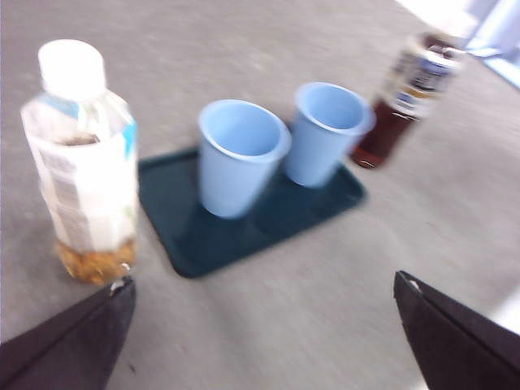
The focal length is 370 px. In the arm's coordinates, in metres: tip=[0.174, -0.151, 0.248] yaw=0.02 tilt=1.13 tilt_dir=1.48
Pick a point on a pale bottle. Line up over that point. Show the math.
Pale bottle: at (81, 162)
Going straight down, the gripper lands: below the image
Offset right in the image ~ -0.104 m
Offset up in the image ~ 0.111 m
Image right, in the arm's axes = (cos(yaw), sin(yaw)) = (cos(0.02), sin(0.02)) = (1.000, 0.020)
Image up, in the arm's axes = (-sin(yaw), cos(yaw)) = (-0.020, 1.000)
Move = offset right * image right + offset up * image up = -0.104 * (1.000, 0.020) + 0.111 * (-0.020, 1.000) = (-0.106, 0.109) m
New position = tip + move = (0.174, -0.151) + (-0.106, 0.109) = (0.068, -0.042) m
Length of the move = sqrt((-0.106)**2 + 0.109**2) = 0.152 m
Already lined up (within 0.02 m)? 0.152 >= 0.02, so no
